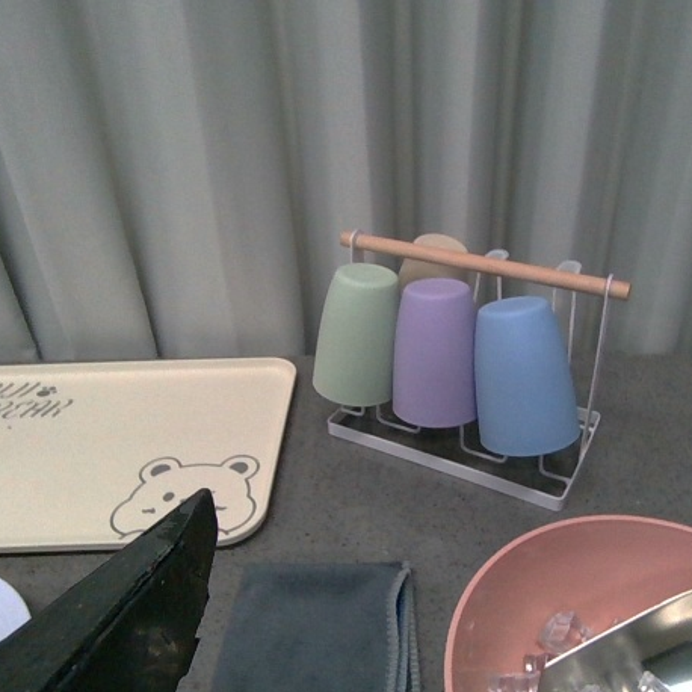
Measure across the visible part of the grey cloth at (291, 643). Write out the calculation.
True size ≈ 12.2 cm
Edge pixels: (222, 643), (416, 643)
Size in pixels = 416 - 222 = 194 px
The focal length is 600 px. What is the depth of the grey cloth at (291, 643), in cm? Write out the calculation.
Depth = focal length · true size / size in pixels = 600 · 12.2 / 194 = 37.7 cm
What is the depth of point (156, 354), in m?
0.721
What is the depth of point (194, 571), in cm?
8.9
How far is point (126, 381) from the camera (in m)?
0.670
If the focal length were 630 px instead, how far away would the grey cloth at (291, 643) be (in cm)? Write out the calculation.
Depth = focal length · true size / size in pixels = 630 · 12.2 / 194 = 39.6 cm
